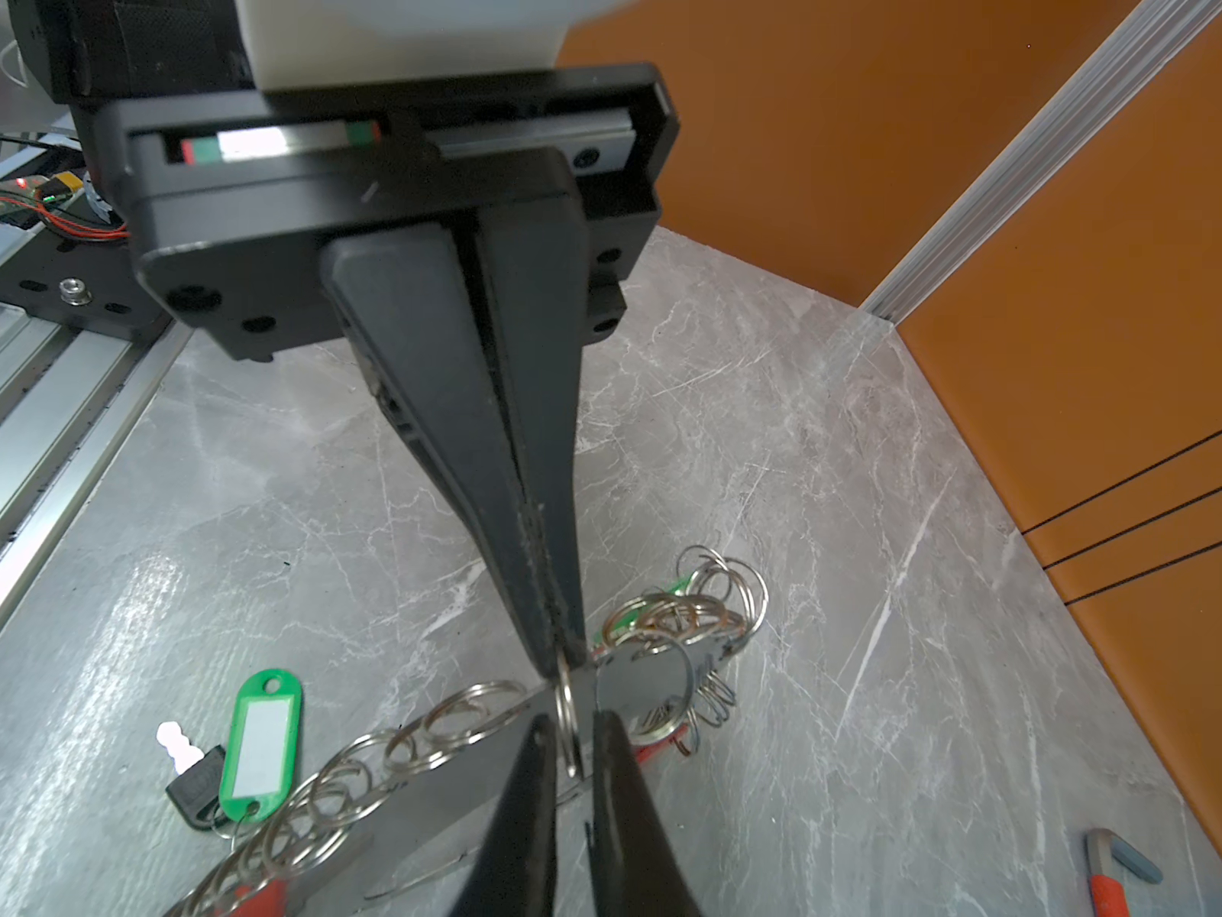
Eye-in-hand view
Operator: gripper aperture needed for the green tag at (257, 781), in metres? Round it.
Robot: 0.02
